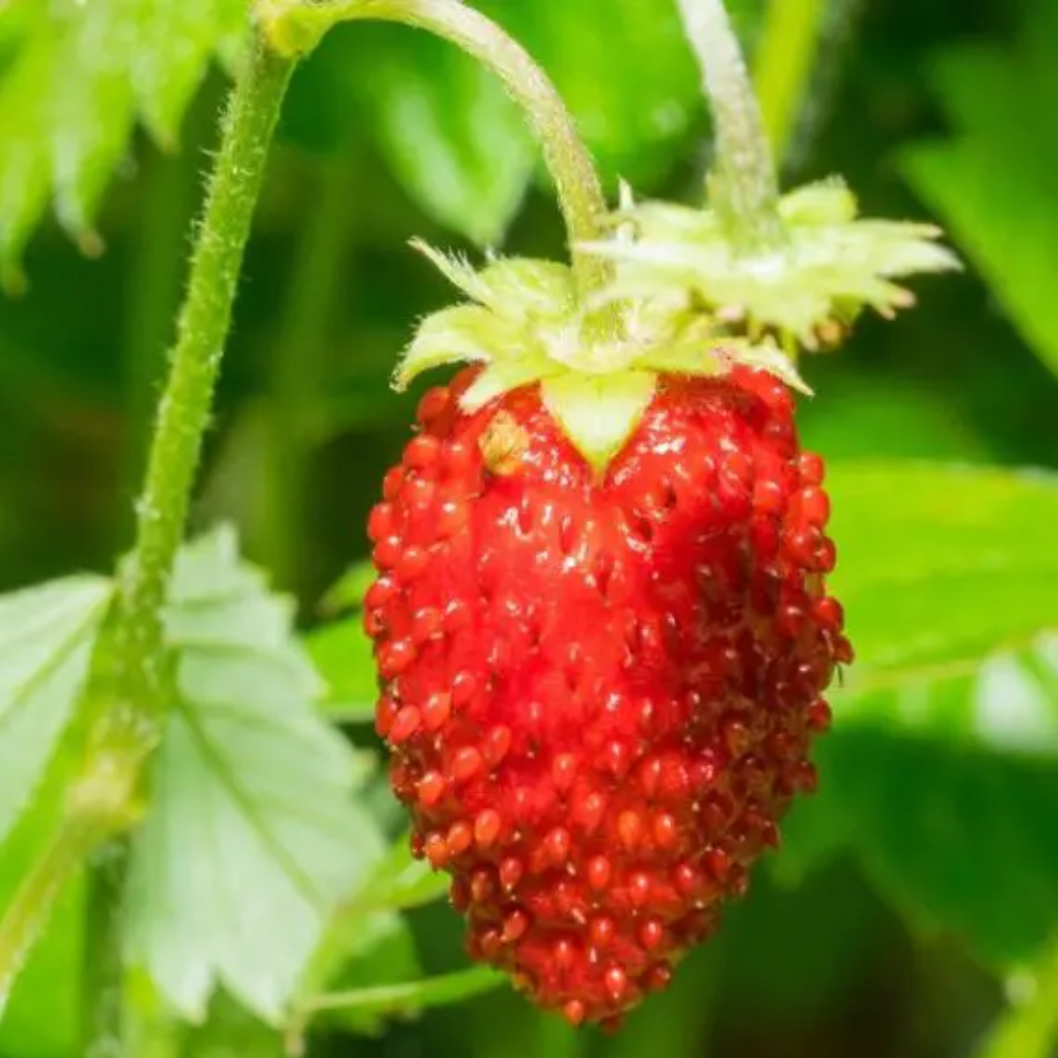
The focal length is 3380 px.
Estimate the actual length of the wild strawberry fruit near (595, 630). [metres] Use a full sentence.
Lengthwise, the wild strawberry fruit near (595, 630) comes in at around 0.019 metres.
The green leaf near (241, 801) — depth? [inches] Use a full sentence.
The estimated depth of the green leaf near (241, 801) from the camera is 4.4 inches.
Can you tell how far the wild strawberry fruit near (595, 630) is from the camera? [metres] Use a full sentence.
Measured from the camera, the wild strawberry fruit near (595, 630) is 0.087 metres away.
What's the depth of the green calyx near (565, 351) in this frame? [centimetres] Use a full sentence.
From where the picture was taken, the green calyx near (565, 351) is about 8.7 centimetres away.
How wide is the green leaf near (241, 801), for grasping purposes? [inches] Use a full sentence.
The width of the green leaf near (241, 801) is 0.3 inches.
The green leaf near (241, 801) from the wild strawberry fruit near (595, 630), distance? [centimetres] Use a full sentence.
The distance from the green leaf near (241, 801) to the wild strawberry fruit near (595, 630) is 2.7 centimetres.
